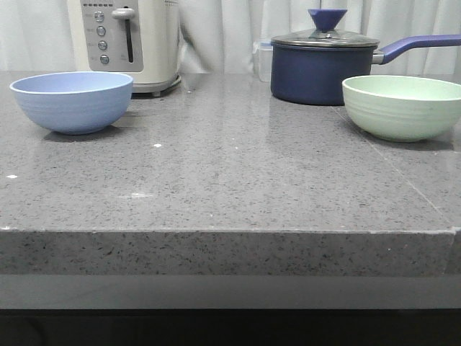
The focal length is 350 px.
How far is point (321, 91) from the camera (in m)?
0.534
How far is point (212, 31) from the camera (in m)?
0.832
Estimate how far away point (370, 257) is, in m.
0.250
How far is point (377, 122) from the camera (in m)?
0.375
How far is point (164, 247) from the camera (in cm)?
24.8
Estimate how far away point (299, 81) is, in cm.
54.0
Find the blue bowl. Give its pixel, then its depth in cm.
(70, 103), 37.0 cm
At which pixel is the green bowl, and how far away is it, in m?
(394, 108), 0.355 m
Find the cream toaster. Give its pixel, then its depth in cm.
(137, 40), 54.3 cm
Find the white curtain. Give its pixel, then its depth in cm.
(216, 36), 83.7 cm
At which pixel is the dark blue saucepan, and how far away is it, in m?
(303, 76), 0.533 m
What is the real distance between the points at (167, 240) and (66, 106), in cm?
21.3
